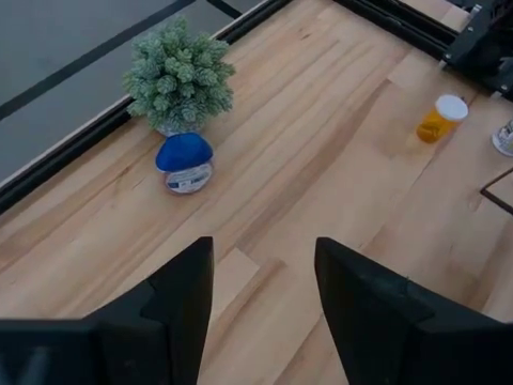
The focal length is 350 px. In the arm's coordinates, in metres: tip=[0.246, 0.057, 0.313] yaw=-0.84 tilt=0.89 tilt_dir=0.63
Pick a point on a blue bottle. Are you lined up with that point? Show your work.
Blue bottle: at (183, 161)
Spot straight below the gripper: (213, 361)
Gap right in the image ≈ -0.047 m
Gap up in the image ≈ 0.205 m
Image right, in the arm's axes = (cos(yaw), sin(yaw)) = (cos(-0.84), sin(-0.84)) = (0.667, -0.745)
Image up, in the arm's axes = (-sin(yaw), cos(yaw)) = (0.745, 0.667)
Move = gap right × image right + gap up × image up = -0.047 × (0.667, -0.745) + 0.205 × (0.745, 0.667) = (0.121, 0.172) m
Goal = tip + move = (0.246, 0.057) + (0.121, 0.172) = (0.367, 0.229) m
Distance to move = √(0.121² + 0.172²) = 0.210 m
Lined up (within 0.02 m)? 0.210 ≥ 0.02, so no
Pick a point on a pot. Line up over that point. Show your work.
Pot: at (179, 129)
Spot straight below the gripper: (213, 361)
Gap right in the image ≈ -0.058 m
Gap up in the image ≈ 0.265 m
Image right, in the arm's axes = (cos(yaw), sin(yaw)) = (cos(-0.84), sin(-0.84)) = (0.667, -0.745)
Image up, in the arm's axes = (-sin(yaw), cos(yaw)) = (0.745, 0.667)
Move = gap right × image right + gap up × image up = -0.058 × (0.667, -0.745) + 0.265 × (0.745, 0.667) = (0.159, 0.220) m
Goal = tip + move = (0.246, 0.057) + (0.159, 0.220) = (0.405, 0.277) m
Distance to move = √(0.159² + 0.220²) = 0.271 m
Lined up already (within 0.02 m)? 0.271 ≥ 0.02, so no
